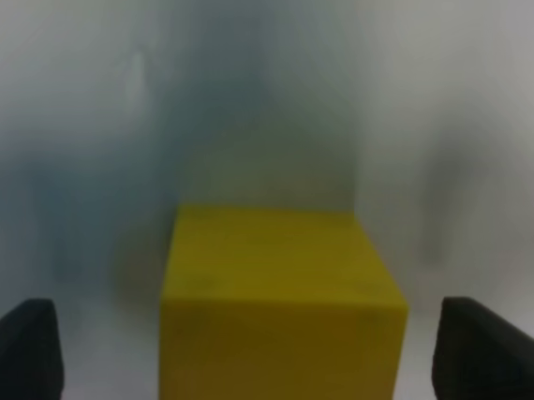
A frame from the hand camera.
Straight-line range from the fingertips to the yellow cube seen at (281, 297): 2.6cm.
